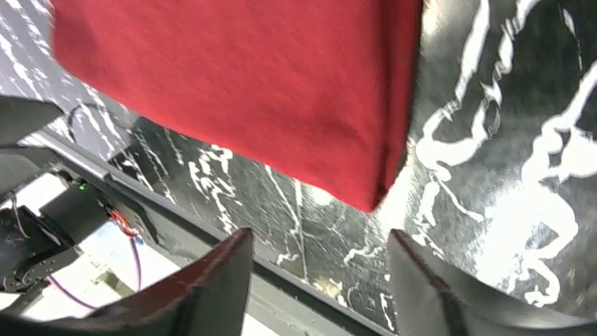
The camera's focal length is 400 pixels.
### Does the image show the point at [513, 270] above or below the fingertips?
below

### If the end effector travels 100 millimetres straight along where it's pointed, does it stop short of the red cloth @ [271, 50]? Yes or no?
no

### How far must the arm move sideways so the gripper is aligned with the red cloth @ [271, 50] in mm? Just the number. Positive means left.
+19

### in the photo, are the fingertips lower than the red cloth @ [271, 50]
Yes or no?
yes

